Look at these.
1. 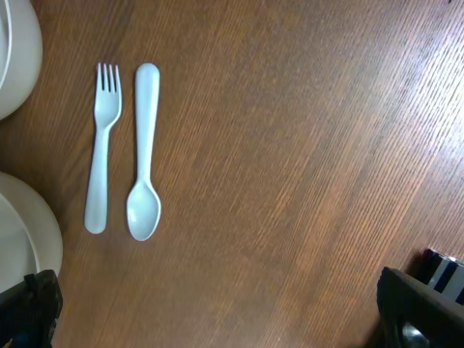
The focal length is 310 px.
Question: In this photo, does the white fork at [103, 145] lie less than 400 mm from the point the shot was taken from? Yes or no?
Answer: Yes.

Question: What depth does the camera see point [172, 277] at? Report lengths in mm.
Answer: 310

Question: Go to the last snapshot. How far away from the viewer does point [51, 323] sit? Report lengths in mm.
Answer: 87

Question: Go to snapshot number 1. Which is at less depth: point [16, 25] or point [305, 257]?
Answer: point [16, 25]

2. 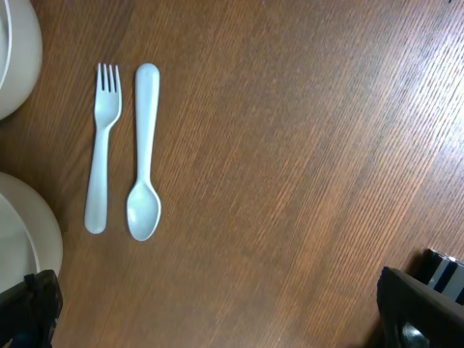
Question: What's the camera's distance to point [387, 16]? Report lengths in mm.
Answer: 260

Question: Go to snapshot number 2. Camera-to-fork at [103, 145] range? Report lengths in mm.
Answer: 285

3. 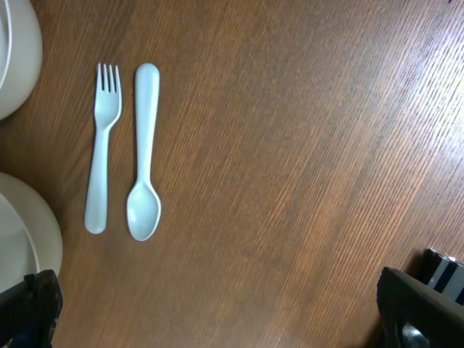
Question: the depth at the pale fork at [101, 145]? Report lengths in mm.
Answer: 285

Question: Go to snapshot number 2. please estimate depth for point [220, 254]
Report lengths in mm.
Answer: 302

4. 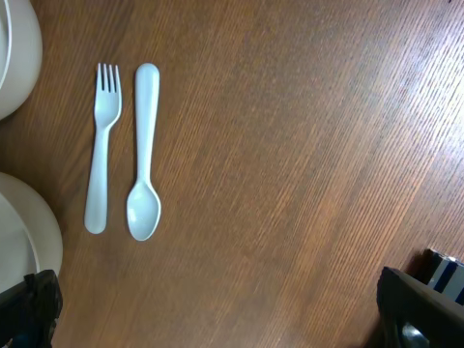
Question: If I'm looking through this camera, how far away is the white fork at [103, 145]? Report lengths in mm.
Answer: 285

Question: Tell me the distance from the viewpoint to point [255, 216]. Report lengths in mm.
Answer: 294

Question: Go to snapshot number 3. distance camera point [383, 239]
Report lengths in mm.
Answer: 290

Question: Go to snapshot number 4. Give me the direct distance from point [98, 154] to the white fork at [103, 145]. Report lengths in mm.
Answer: 11

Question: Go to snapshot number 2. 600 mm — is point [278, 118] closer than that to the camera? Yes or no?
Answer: Yes.

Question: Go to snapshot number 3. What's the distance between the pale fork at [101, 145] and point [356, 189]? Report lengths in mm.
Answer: 234

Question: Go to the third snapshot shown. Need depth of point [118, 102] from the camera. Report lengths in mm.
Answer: 281

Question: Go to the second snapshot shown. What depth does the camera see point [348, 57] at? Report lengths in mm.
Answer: 267

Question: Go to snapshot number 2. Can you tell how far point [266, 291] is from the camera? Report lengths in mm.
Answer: 305

